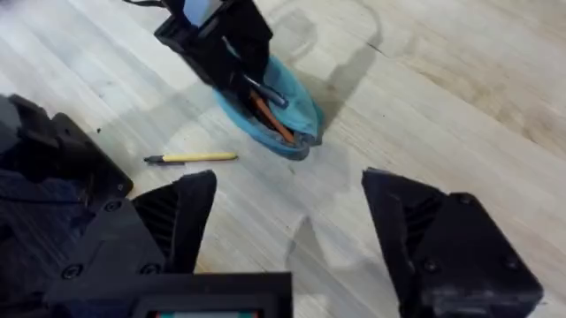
Find the real distance, not the image one, between the spot at pixel (305,136) and the spot at pixel (227,241). About 18.0 cm.
Which of the two, the spot at pixel (305,136) or the spot at pixel (483,303), is further from the camera? The spot at pixel (305,136).
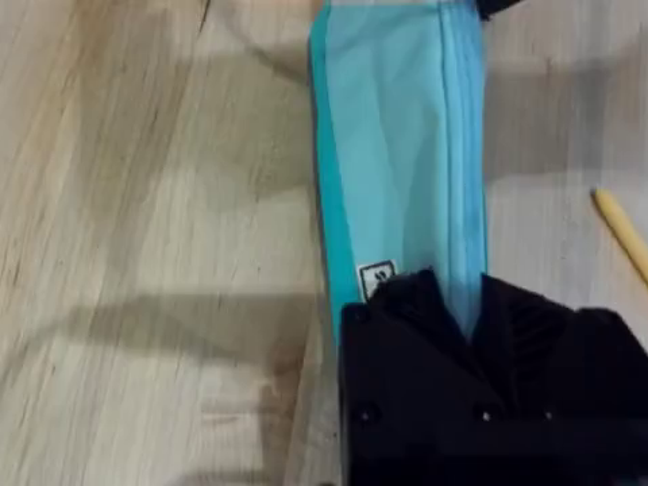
Find the real distance, not the image one, between the spot at pixel (633,311) and the spot at pixel (173,320). About 25.7 cm.
Which of the two, the spot at pixel (365,370) or the spot at pixel (83,257), is further from the camera? The spot at pixel (83,257).
